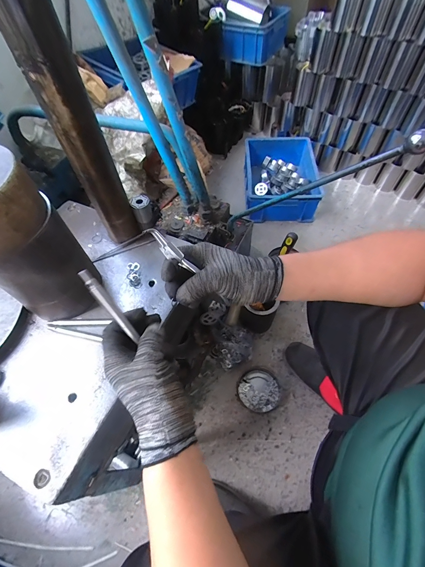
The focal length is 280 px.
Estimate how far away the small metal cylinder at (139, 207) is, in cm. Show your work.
Opposite edges: (136, 195), (148, 223)
Physical span ≈ 6.1 cm
Span in the image = √((148 - 136)² + (223 - 195)²) = 30 px
Distance from the camera = focal length × physical span / span in the image = 280 × 6.1 / 30 = 56.9 cm
